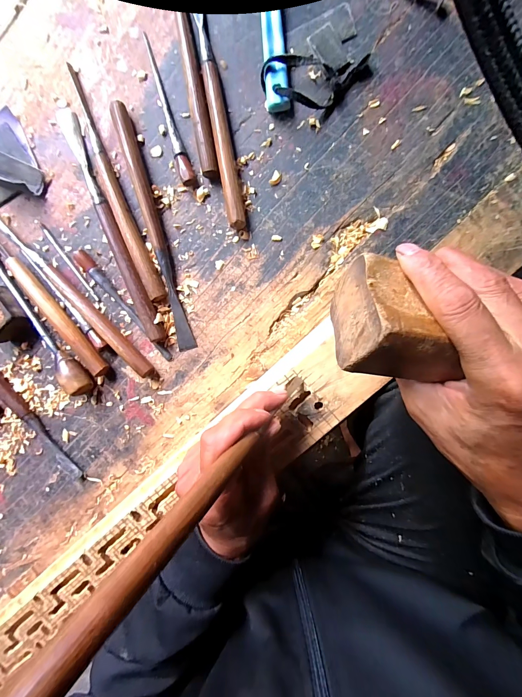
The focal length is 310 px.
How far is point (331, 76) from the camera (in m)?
0.286
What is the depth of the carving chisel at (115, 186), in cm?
32.3
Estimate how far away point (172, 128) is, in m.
0.304
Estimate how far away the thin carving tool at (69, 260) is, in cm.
34.3
